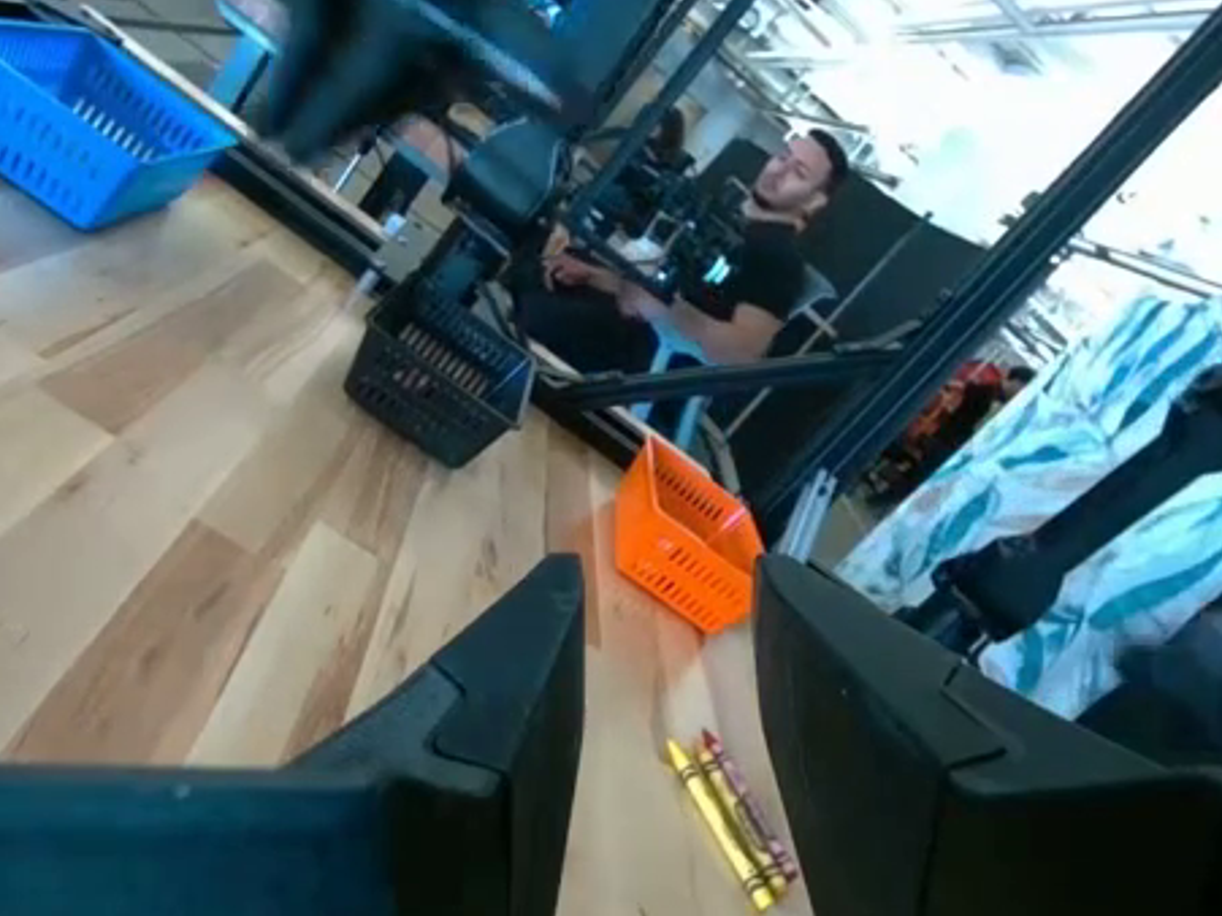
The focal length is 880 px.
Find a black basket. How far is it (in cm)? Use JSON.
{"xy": [440, 375], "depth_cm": 52.7}
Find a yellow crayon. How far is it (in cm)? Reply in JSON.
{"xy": [686, 768], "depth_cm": 46.7}
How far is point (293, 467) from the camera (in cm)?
44.4
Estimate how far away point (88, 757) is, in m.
0.254
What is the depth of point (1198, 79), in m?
0.655
